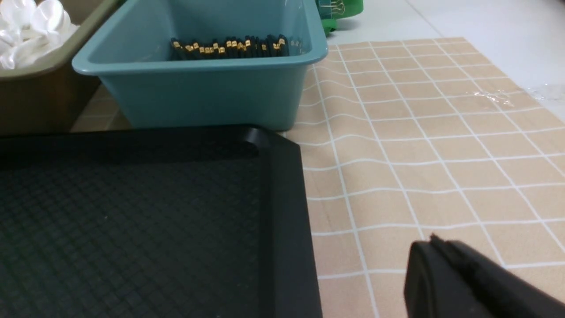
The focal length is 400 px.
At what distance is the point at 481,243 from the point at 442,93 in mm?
211

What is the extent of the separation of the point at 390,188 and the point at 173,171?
0.627ft

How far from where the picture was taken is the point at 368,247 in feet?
0.941

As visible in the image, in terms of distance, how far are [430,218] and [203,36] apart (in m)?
0.416

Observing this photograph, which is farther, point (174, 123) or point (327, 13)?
point (327, 13)

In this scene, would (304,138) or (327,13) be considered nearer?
(304,138)

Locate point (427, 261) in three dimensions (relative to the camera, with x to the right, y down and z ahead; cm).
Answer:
(3.3, 2.3, 9.6)

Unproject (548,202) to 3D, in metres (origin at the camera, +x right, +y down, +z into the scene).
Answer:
(0.198, 0.028, 0.310)

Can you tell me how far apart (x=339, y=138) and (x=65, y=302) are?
25.8cm

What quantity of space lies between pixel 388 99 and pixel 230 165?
7.60 inches

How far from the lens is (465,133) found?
0.384 meters

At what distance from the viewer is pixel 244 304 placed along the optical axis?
10.02 inches

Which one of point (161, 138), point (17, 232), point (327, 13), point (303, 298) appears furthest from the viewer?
point (327, 13)

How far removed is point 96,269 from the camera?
28.0cm

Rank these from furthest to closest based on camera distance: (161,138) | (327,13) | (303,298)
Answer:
(327,13) > (161,138) > (303,298)

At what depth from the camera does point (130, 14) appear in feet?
1.494

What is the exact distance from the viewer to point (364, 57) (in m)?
0.522

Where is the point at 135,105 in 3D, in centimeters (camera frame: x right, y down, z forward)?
(-14.7, -5.7, 38.1)

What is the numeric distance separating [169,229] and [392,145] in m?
0.211

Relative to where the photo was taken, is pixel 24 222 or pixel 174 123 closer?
pixel 24 222

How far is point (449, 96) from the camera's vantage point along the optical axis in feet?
1.436

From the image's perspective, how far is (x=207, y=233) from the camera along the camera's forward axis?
0.302 metres

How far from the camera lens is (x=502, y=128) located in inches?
15.25
